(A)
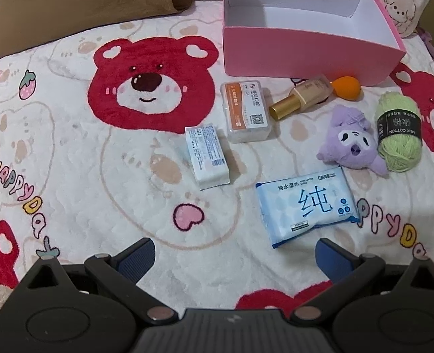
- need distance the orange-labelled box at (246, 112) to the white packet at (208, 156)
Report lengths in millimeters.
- Around 65 millimetres.
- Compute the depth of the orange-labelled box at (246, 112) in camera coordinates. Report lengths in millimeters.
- Around 275 millimetres.
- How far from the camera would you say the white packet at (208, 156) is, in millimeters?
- Around 271 millimetres.
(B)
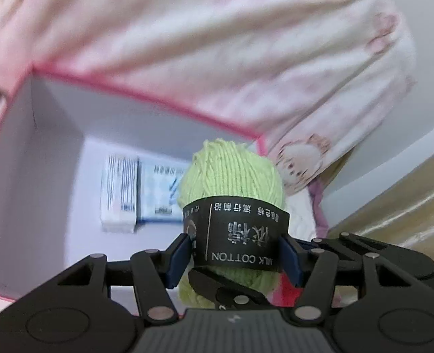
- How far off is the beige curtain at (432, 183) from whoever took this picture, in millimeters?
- Around 479 millimetres.
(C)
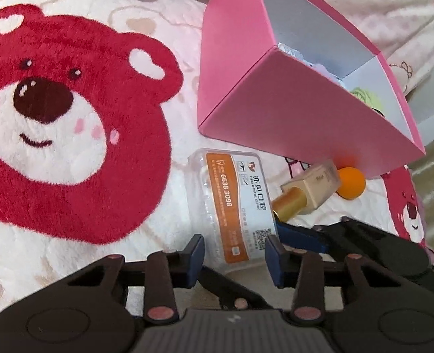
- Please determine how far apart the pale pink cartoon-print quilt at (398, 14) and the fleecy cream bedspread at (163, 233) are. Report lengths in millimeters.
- Around 500 millimetres.
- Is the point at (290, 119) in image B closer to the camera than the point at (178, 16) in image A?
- Yep.
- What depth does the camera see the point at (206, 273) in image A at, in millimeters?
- Around 262 millimetres.
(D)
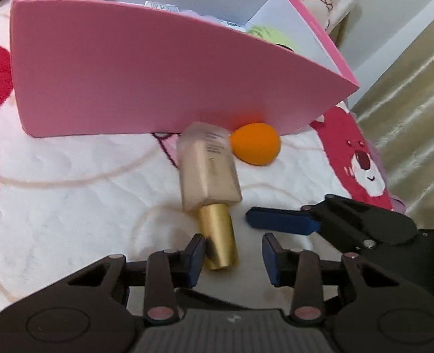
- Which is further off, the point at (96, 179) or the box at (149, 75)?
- The point at (96, 179).
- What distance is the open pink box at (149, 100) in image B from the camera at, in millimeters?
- Around 246 millimetres.
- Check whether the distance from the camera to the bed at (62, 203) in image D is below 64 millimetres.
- Nope.
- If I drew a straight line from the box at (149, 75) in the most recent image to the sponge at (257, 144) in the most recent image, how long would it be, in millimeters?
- Around 117 millimetres.
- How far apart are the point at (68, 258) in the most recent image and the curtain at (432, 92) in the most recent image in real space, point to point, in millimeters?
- Around 860 millimetres.
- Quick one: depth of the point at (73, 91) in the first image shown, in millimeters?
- Around 345 millimetres.
